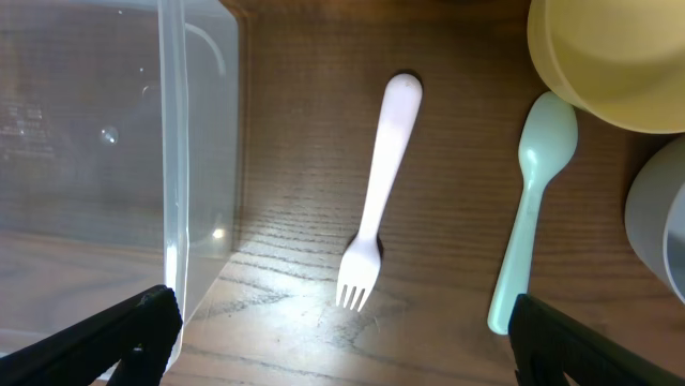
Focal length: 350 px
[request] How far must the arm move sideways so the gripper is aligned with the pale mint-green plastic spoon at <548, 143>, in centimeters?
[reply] Right 12.2cm.
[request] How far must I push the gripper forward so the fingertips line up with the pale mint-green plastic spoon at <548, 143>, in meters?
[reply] 0.125m.
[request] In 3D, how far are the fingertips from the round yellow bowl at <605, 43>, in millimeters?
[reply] 218mm.
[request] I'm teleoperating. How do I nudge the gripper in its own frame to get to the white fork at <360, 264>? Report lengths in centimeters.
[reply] Right 1.3cm, down 6.6cm and forward 11.4cm.
